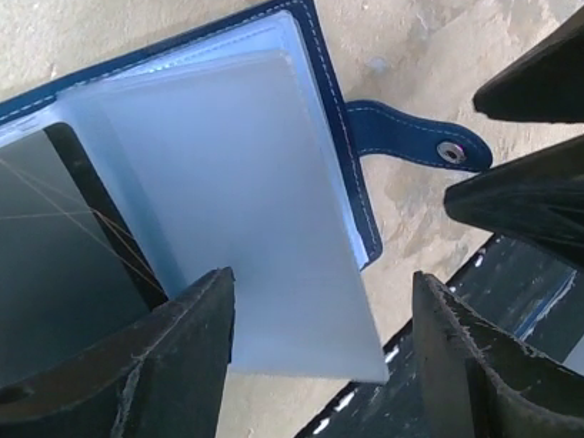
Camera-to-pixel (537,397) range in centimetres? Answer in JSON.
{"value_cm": 6.8}
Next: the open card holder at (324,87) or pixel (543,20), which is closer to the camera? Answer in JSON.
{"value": "open card holder at (324,87)"}
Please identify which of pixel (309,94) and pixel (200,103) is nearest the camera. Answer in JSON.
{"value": "pixel (200,103)"}
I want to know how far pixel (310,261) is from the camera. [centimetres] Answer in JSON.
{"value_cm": 14.8}
